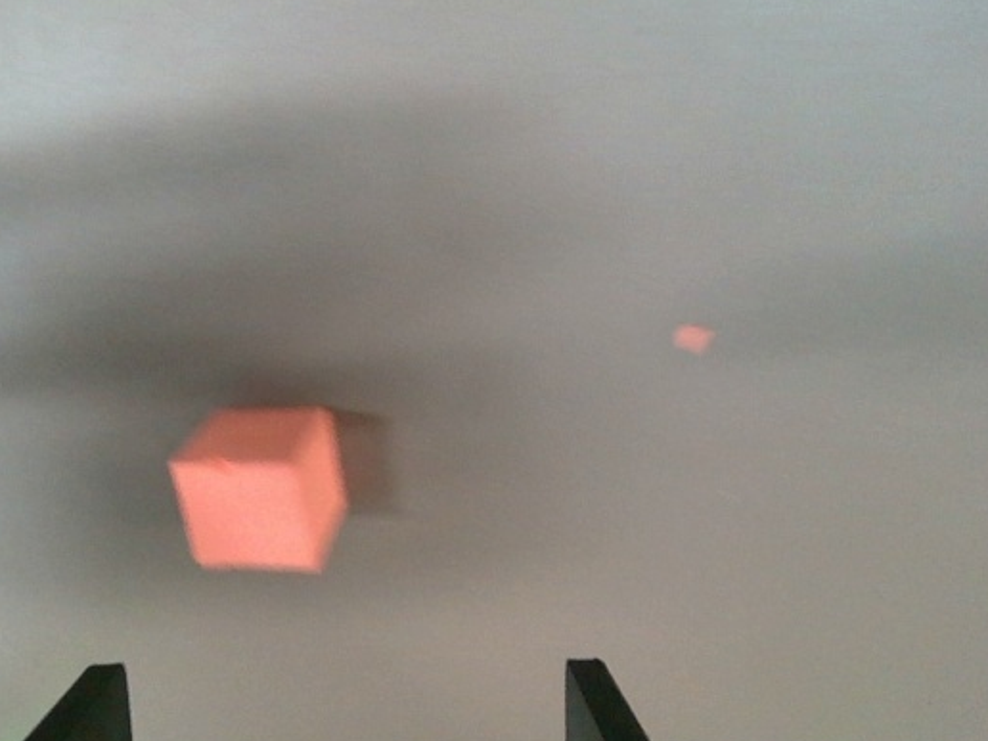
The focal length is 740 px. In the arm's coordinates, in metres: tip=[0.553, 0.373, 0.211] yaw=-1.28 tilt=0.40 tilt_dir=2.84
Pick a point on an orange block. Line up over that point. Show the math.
Orange block: at (259, 483)
Going straight down, the gripper lands at: (474, 333)
Offset right in the picture ~ -0.086 m
Offset up in the picture ~ -0.053 m
Picture right, in the arm's axes = (cos(yaw), sin(yaw)) = (cos(-1.28), sin(-1.28)) = (0.287, -0.958)
Picture up, in the arm's axes = (-sin(yaw), cos(yaw)) = (0.958, 0.287)
Move = offset right * picture right + offset up * picture up = -0.086 * (0.287, -0.958) + (-0.053) * (0.958, 0.287) = (-0.075, 0.067) m
New position = tip + move = (0.553, 0.373) + (-0.075, 0.067) = (0.478, 0.440) m
Distance to move = sqrt((-0.075)**2 + 0.067**2) = 0.101 m
Lined up already (within 0.02 m)? 0.101 >= 0.02, so no
